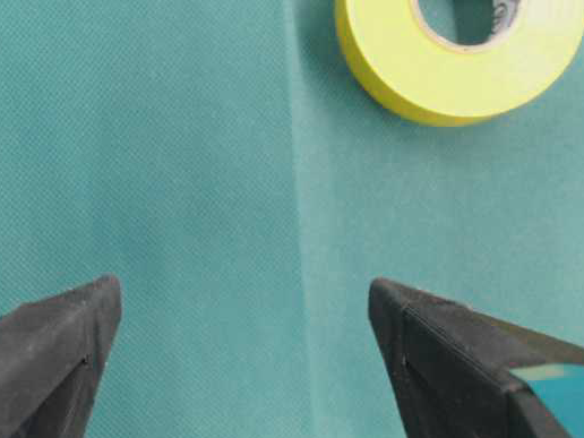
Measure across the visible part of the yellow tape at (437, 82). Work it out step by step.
Physical span ~ 6.7 cm
Edges: (348, 62), (569, 62)
Span in the image = 569 - 348 = 221 px
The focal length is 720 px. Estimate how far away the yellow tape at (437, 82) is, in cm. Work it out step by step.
Depth = focal length * physical span / span in the image = 720 * 6.7 / 221 = 21.8 cm
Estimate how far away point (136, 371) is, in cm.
23.0
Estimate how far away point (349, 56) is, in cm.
22.7
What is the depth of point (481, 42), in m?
0.235
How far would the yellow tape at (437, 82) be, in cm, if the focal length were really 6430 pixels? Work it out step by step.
Depth = focal length * physical span / span in the image = 6430 * 6.7 / 221 = 194.9 cm
